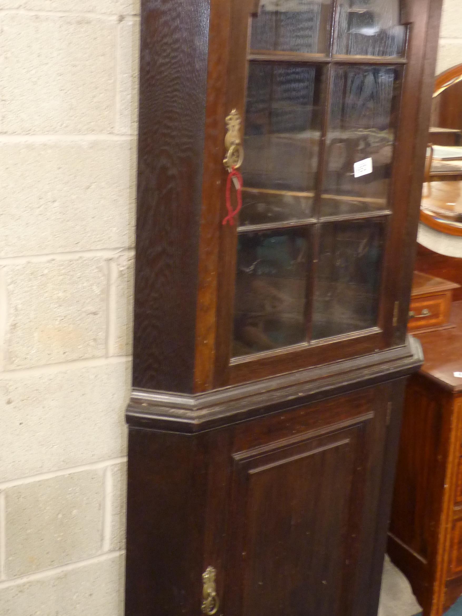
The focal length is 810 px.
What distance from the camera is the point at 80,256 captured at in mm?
1554

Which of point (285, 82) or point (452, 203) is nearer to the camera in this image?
point (285, 82)

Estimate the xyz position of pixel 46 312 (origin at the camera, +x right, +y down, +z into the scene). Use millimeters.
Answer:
(-358, 9, 1555)

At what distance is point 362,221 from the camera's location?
1.62 meters

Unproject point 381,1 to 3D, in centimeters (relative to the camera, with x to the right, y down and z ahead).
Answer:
(28, -57, 149)

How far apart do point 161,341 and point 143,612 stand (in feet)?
1.89

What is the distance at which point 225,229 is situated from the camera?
1417 mm

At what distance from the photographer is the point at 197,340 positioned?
145 cm

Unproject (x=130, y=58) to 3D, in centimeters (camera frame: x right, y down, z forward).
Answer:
(-19, -47, 149)

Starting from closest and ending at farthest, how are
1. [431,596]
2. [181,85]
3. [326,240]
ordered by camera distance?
[181,85] < [326,240] < [431,596]

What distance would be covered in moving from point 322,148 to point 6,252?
0.62 meters

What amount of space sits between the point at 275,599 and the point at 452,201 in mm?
1187

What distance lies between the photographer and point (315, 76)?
4.79ft

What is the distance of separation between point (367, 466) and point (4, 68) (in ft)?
3.68

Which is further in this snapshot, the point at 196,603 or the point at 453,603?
the point at 453,603

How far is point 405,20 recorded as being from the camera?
4.98 feet

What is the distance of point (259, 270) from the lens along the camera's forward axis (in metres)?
1.51

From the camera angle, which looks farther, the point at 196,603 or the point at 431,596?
the point at 431,596

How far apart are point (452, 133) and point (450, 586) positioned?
118cm

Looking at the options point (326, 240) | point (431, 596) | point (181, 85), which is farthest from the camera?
point (431, 596)

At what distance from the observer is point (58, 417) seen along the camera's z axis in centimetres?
163

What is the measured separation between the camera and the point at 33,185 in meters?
1.46

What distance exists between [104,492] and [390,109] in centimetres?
99
